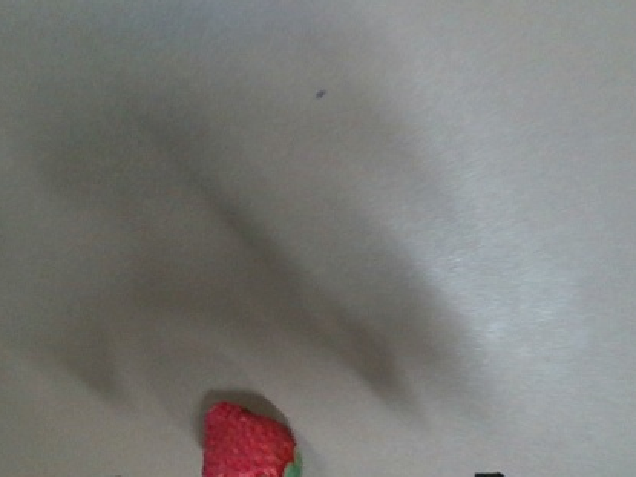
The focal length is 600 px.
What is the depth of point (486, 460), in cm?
20.1
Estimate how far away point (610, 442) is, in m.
0.20
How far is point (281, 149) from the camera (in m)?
0.18
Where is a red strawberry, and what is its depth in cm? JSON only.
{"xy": [253, 465], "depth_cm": 17.5}
